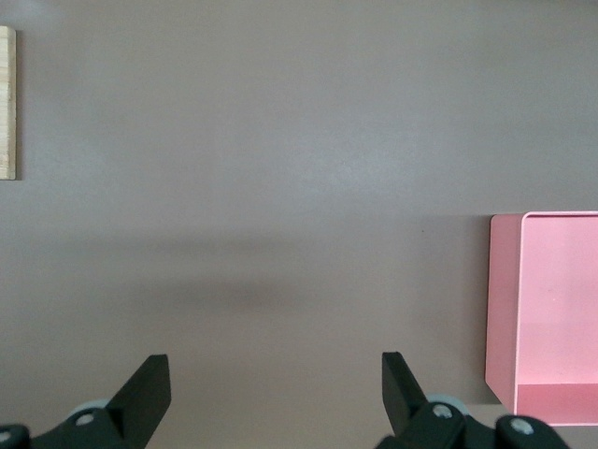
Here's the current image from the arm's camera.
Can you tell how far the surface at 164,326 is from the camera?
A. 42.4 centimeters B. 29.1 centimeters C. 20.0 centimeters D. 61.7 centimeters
D. 61.7 centimeters

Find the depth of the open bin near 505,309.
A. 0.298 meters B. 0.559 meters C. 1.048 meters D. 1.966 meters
B. 0.559 meters

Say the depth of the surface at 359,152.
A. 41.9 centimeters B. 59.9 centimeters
B. 59.9 centimeters

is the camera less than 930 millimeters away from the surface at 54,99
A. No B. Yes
B. Yes

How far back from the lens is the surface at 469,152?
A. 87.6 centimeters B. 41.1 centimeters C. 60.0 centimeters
C. 60.0 centimeters

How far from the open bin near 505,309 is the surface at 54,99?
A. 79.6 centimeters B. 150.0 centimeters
A. 79.6 centimeters

